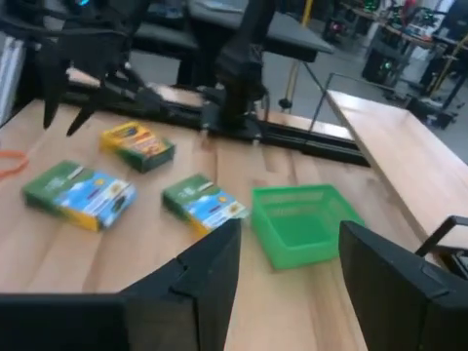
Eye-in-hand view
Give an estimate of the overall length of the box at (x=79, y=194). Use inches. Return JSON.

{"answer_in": 4.4}

